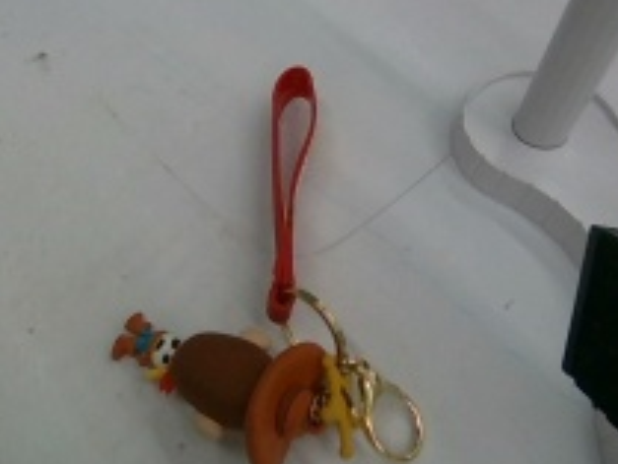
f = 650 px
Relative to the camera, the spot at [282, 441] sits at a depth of 0.187 m.
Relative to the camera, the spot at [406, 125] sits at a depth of 0.273 m.
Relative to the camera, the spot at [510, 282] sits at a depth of 0.237 m.
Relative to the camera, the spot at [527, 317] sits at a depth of 0.230 m.
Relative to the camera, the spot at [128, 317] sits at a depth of 0.219 m.
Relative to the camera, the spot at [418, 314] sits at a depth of 0.228 m.
